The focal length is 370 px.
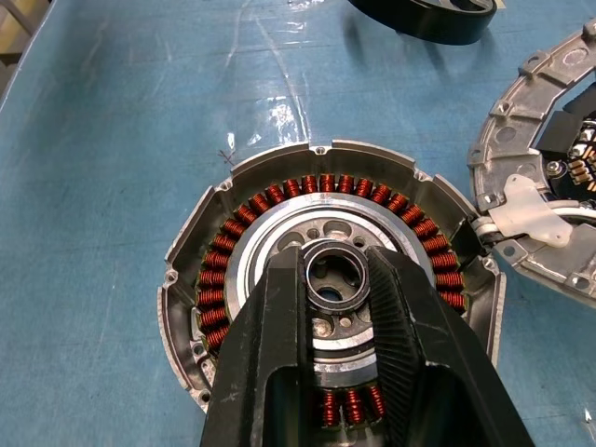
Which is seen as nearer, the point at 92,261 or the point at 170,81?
the point at 92,261

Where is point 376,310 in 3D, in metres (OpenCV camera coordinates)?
(0.020, 0.020, 0.089)

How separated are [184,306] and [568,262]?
103 mm

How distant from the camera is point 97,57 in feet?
0.716

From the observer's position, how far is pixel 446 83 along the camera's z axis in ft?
0.629

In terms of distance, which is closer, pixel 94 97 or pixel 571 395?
pixel 571 395

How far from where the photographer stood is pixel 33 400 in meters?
0.123

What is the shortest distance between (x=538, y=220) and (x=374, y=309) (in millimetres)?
51

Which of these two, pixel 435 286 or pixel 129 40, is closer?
pixel 435 286

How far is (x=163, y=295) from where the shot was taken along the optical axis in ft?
0.332

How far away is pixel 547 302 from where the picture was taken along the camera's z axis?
0.129 meters

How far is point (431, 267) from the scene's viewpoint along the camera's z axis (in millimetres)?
108

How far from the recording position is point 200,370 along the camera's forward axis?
0.100 metres

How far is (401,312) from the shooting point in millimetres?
69

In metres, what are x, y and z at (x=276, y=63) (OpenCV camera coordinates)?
(-0.010, -0.090, 0.204)

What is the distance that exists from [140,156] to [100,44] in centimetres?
10.6

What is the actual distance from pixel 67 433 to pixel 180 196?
9.3cm

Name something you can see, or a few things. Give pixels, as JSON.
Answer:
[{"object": "silvery hub", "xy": [278, 246]}, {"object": "small dark metal ring", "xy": [337, 273]}]
